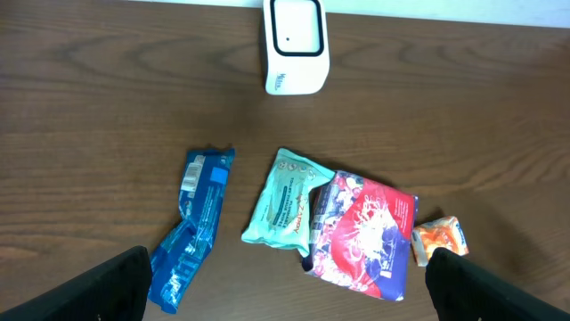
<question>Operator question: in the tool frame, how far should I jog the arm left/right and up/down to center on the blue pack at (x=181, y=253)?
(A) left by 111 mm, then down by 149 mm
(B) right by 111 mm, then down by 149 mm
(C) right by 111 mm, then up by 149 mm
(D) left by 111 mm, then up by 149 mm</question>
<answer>A</answer>
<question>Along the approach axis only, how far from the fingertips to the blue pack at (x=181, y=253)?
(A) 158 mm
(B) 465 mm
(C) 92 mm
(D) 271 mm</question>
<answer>A</answer>
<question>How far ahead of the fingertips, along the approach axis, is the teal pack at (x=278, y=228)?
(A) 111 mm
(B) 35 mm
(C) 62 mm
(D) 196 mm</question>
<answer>D</answer>
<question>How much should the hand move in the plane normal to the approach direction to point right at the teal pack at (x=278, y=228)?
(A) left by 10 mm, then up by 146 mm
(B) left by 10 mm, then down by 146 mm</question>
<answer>B</answer>
